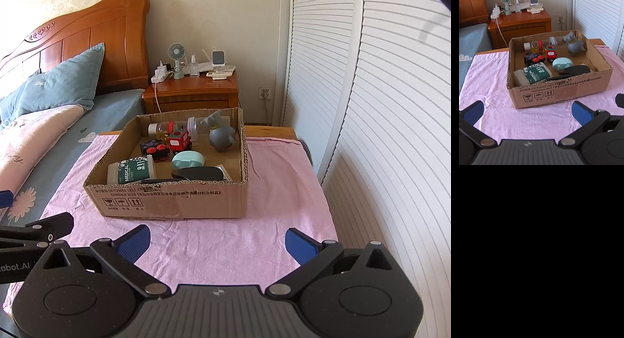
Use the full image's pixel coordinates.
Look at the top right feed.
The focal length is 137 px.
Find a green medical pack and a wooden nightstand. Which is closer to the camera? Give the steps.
Green medical pack: at (535, 74), depth ≈ 32.9 cm
Wooden nightstand: at (520, 25), depth ≈ 95.8 cm
Compare the depths: 32.9 < 95.8
Closer: green medical pack
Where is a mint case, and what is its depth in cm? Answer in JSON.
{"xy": [562, 63], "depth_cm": 37.4}
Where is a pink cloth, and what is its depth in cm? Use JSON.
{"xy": [496, 93], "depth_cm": 37.1}
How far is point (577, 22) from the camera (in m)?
1.218
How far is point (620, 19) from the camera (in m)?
0.552
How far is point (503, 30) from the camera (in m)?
0.963
